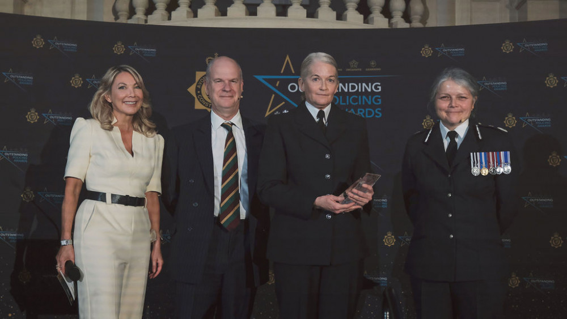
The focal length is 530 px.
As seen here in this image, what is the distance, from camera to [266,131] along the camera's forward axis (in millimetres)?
2217

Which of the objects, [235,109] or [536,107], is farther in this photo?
[536,107]

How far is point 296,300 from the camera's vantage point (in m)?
2.03

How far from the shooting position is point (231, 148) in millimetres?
2418

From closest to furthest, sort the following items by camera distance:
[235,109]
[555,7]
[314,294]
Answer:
[314,294] < [235,109] < [555,7]

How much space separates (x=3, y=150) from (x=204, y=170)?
4.97 feet

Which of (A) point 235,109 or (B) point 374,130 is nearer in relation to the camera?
(A) point 235,109

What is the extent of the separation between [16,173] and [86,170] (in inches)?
44.7

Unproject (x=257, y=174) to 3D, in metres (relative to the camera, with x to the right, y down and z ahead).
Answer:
(-0.12, 0.07, 2.40)

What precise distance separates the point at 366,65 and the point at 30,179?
2.16 metres

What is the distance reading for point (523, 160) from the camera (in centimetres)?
321

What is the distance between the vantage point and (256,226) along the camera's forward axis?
238cm

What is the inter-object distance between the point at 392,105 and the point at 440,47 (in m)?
0.48

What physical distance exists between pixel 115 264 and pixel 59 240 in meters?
1.16

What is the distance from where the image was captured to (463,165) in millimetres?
2244

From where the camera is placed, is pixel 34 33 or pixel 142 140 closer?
pixel 142 140

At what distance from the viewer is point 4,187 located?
312 cm

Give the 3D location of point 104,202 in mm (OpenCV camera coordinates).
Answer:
(-750, 181, 2217)

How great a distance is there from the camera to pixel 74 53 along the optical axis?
3.26 metres

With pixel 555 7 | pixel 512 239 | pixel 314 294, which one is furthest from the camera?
pixel 555 7

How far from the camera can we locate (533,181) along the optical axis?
3180mm

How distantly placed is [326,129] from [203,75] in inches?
54.5

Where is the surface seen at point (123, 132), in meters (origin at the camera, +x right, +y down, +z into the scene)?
(-0.72, -0.12, 2.36)
